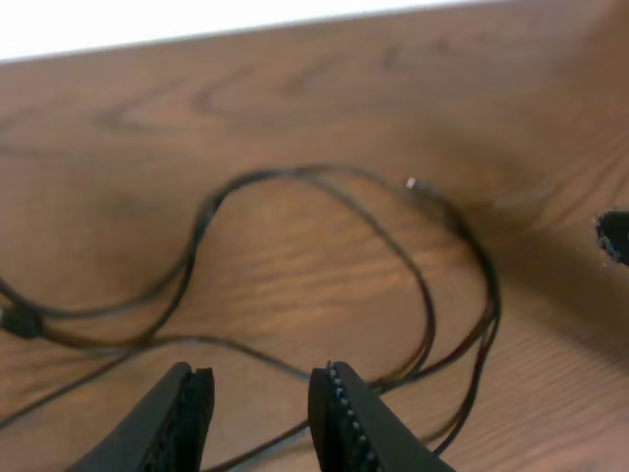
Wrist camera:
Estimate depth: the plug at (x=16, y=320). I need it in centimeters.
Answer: I'd say 31.6 cm.
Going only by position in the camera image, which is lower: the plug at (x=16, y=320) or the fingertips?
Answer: The fingertips are lower in the camera image.
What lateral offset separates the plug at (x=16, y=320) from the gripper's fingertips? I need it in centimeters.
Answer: Around 18.4 cm left.
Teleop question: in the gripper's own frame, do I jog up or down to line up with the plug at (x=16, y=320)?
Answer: The gripper should go down.
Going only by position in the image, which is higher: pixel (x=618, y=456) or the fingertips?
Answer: The fingertips are higher in the image.
